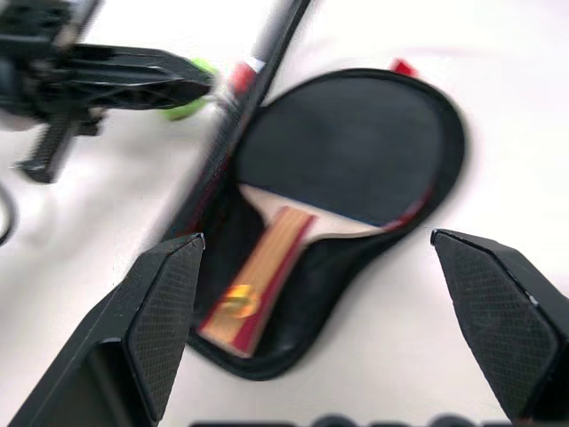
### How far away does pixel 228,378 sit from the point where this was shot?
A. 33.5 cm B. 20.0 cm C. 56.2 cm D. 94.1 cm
B. 20.0 cm

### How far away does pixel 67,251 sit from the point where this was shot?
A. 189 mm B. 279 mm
B. 279 mm

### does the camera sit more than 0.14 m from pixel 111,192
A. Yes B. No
A. Yes

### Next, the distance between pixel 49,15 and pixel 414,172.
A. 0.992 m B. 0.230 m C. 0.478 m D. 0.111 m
B. 0.230 m

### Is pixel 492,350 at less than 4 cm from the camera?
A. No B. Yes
A. No

